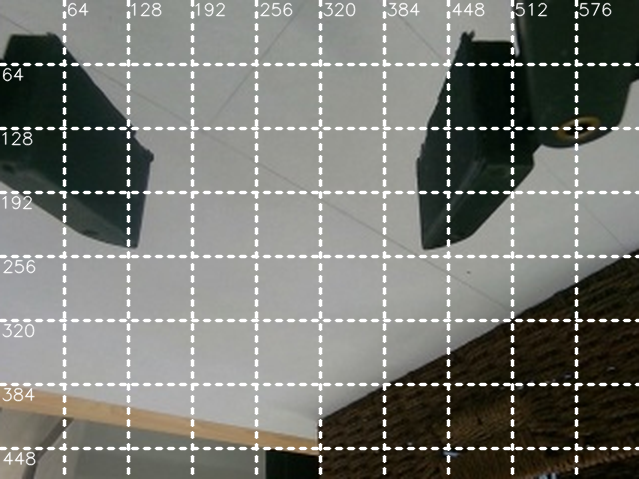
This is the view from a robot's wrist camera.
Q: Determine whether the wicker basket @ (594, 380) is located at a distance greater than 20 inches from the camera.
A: No.
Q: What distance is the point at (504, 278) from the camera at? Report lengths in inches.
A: 12.2 inches.
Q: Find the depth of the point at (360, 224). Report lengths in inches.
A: 10.0 inches.
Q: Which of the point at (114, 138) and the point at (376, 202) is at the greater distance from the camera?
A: The point at (376, 202).
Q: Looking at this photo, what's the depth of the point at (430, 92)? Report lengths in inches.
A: 7.8 inches.
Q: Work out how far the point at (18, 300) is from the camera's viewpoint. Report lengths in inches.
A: 10.8 inches.
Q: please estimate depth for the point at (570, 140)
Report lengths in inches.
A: 2.7 inches.
